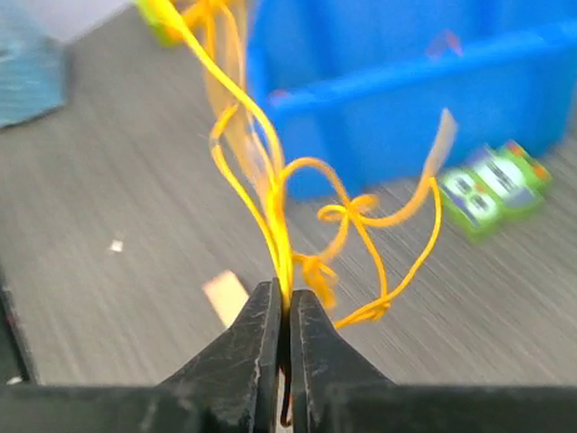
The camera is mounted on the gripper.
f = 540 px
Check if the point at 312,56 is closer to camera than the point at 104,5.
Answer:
Yes
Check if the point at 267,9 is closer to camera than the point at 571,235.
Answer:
No
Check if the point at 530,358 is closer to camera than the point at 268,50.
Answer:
Yes
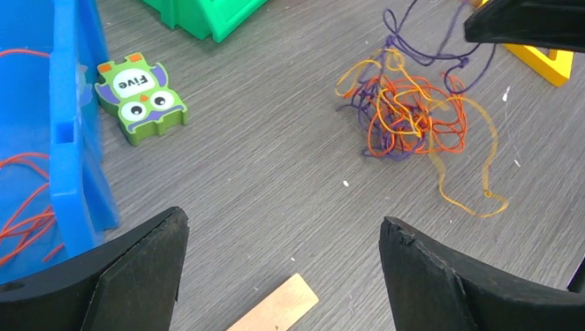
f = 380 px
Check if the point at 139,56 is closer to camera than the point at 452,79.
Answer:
Yes
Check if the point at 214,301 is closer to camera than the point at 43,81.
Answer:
Yes
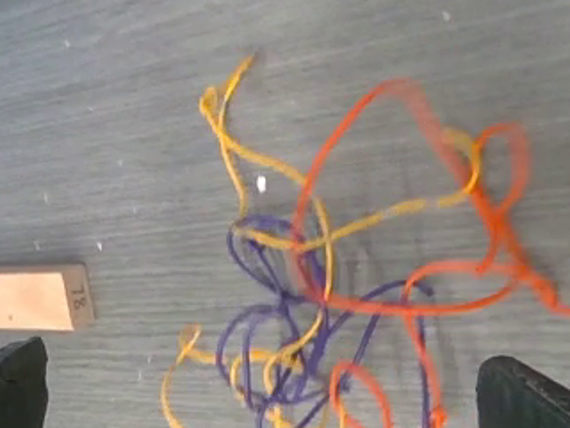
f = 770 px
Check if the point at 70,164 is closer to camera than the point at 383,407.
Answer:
No
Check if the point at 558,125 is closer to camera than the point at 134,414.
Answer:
Yes
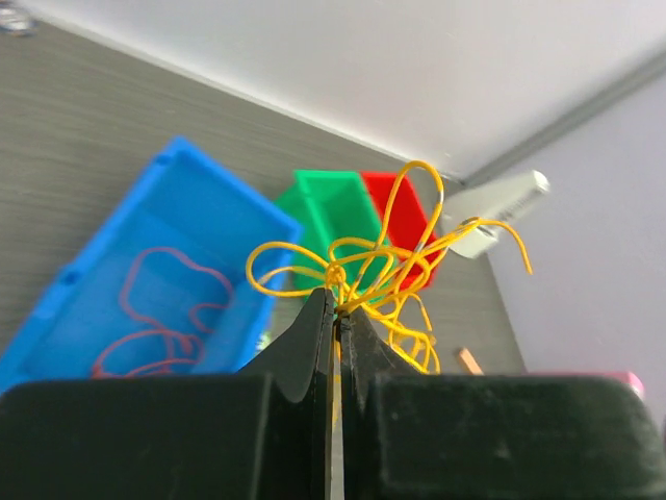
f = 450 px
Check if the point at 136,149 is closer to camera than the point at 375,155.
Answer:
Yes
